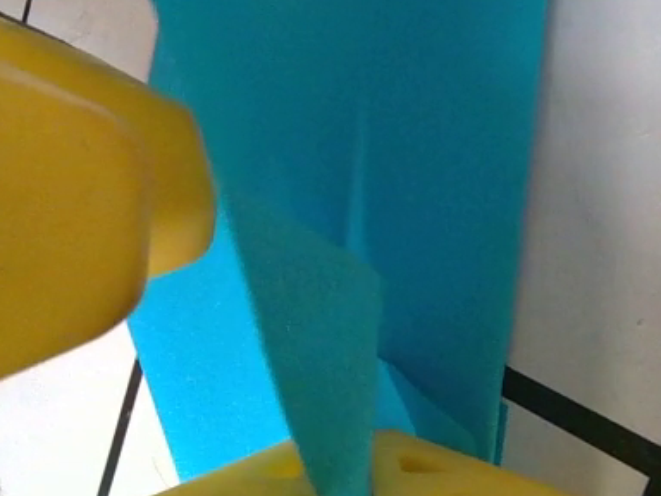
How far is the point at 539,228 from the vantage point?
9.1 centimetres

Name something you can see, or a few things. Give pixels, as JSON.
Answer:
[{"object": "paper", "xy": [352, 19]}]

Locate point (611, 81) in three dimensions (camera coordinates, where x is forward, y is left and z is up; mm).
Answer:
(85, -36, 21)

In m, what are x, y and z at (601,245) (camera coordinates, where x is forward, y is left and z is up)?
(0.085, -0.034, 0.000)

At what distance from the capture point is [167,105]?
71mm

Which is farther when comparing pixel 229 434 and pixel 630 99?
pixel 229 434

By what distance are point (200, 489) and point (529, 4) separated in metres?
0.074

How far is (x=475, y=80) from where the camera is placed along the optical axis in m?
0.093

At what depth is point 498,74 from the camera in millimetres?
92

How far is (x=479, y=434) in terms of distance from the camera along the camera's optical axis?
9.1 cm

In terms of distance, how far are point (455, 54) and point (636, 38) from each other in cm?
2.3

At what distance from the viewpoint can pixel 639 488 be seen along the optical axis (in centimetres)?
8.0

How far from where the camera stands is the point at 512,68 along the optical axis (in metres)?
0.092

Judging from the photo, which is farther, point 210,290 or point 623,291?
point 210,290

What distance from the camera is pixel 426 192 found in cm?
9.5

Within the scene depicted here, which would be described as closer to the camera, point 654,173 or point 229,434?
point 654,173

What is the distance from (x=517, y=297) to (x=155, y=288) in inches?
3.06

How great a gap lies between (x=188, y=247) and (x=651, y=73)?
59 mm
